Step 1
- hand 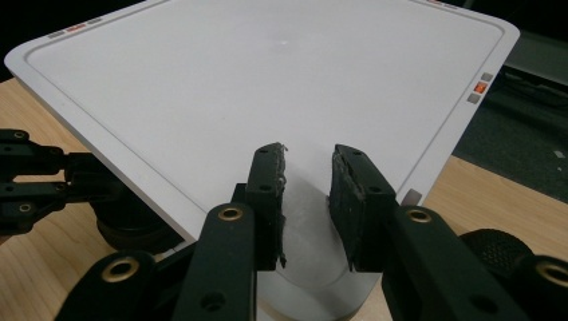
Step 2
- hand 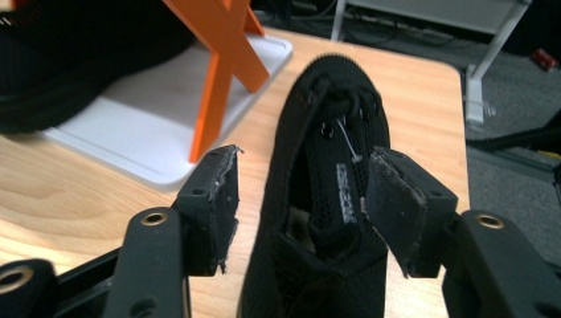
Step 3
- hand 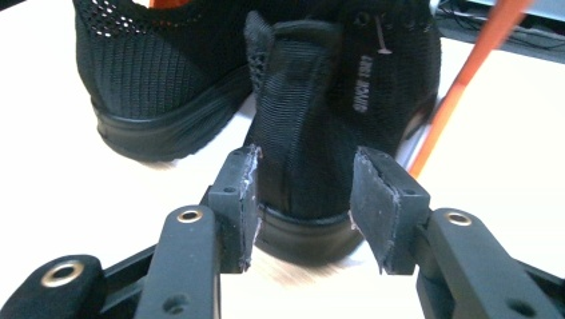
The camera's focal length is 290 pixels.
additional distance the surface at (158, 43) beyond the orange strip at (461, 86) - 1.3 in
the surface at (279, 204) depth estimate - 4.7 in
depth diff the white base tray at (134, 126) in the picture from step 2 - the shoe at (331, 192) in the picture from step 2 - 3.4 in
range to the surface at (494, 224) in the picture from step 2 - 2.6 in
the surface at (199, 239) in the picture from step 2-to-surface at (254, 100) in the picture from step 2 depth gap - 9.2 in
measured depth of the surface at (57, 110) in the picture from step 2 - 10.5 in
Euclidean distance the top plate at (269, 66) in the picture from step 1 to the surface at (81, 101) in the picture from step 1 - 4.3 in
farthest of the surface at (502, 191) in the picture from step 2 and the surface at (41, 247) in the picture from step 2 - the surface at (502, 191) in the picture from step 2
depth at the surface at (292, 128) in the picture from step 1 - 5.7 in
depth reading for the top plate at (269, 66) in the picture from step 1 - 7.3 in
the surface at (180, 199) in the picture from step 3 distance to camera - 8.3 in
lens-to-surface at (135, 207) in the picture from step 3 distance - 8.1 in
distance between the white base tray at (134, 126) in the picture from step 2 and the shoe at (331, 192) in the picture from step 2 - 8.0 in
